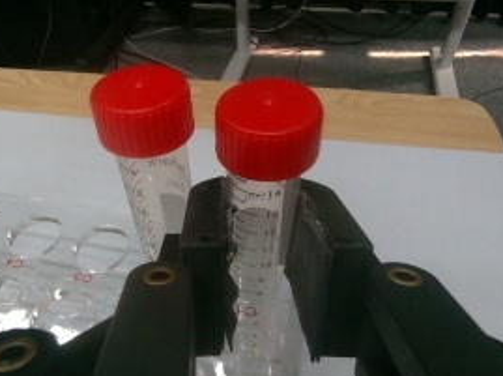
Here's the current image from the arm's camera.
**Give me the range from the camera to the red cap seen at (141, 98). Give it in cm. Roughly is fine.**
8

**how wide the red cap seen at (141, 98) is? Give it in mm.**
20

